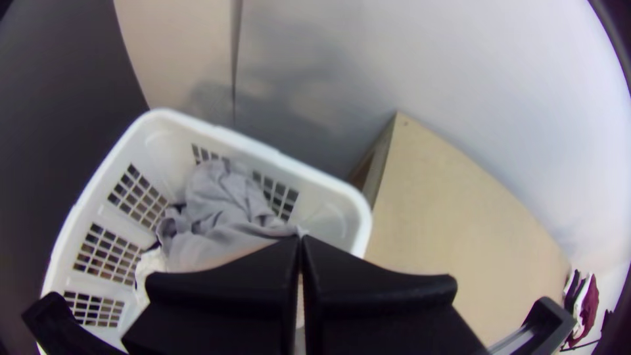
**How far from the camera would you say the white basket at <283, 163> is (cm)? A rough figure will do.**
31

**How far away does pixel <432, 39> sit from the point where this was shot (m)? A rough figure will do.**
0.29

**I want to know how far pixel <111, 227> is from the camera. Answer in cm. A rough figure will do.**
30

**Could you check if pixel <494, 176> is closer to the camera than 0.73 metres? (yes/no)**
Yes

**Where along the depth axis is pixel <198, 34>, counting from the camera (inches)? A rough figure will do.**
18

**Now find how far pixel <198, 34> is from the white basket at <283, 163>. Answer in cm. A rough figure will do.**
47

